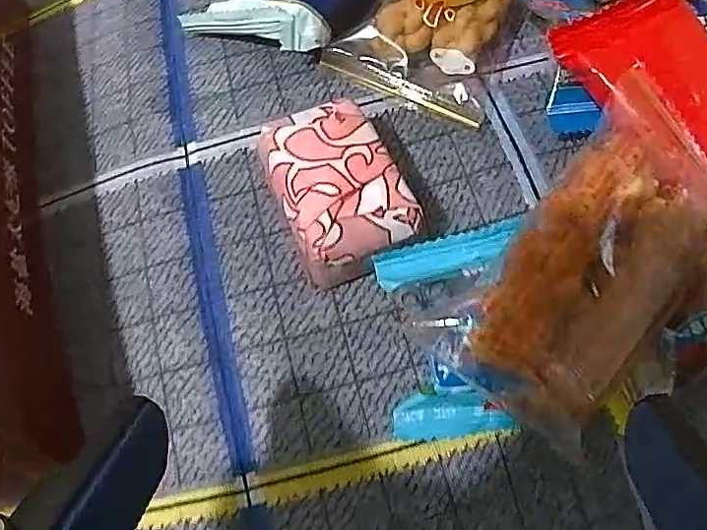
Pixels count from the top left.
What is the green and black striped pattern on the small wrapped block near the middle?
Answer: The block isn't green and black striped; it has a swirling pink and white pattern with dark outlines.
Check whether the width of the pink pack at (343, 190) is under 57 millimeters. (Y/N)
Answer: Y
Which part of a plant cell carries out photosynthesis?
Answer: The chloroplast
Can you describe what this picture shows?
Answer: Several packaged items, including a patterned wrapped block and a clear bag of something brown, lie on a gray cloth with blue, white and yellow lines, with dark gripper tips at the lower corners.
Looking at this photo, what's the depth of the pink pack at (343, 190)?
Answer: around 158 millimeters
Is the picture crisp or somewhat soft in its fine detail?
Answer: It is somewhat soft, with smeared fine detail.
